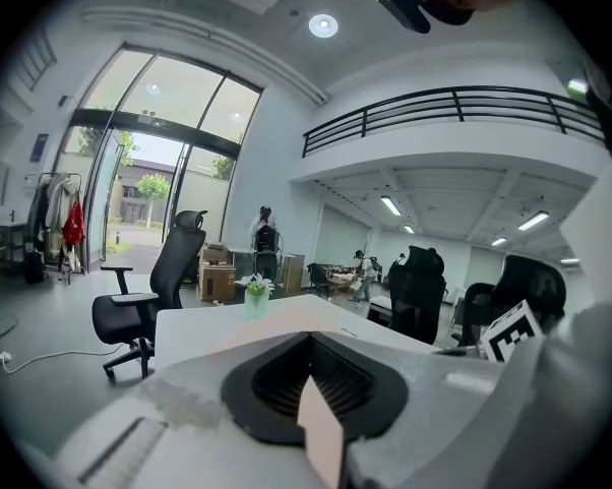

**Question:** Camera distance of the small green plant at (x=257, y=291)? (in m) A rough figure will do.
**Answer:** Around 0.4 m.

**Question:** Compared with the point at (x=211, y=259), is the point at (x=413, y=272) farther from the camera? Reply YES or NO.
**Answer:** NO.

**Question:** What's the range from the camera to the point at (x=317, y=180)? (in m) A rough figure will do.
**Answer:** Around 3.4 m.

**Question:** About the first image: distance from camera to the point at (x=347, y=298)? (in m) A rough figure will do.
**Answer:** Around 3.6 m.

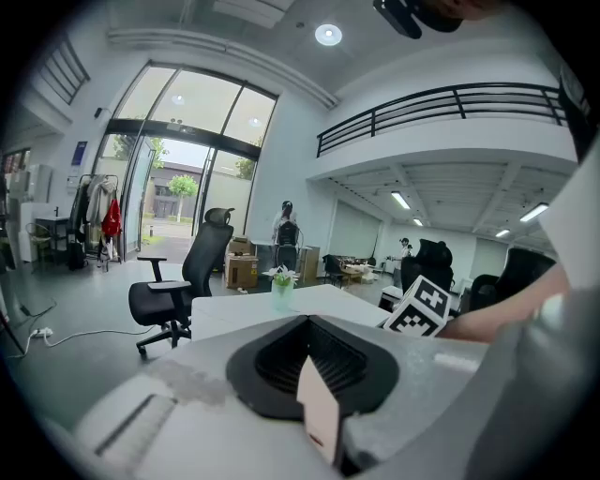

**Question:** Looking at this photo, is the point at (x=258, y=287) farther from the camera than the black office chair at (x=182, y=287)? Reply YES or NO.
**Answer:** YES.

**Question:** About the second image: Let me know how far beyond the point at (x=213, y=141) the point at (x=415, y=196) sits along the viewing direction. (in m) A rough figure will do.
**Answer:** Around 0.7 m.

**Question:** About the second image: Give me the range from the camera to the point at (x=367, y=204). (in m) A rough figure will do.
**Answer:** Around 4.4 m.

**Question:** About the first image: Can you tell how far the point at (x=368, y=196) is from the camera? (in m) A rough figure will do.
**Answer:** Around 3.6 m.

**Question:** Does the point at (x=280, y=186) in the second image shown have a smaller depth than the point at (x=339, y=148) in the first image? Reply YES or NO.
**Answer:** NO.

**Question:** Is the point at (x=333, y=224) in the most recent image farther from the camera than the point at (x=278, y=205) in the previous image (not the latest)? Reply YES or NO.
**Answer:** YES.

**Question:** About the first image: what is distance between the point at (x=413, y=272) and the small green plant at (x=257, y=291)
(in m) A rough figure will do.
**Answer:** Around 0.8 m.

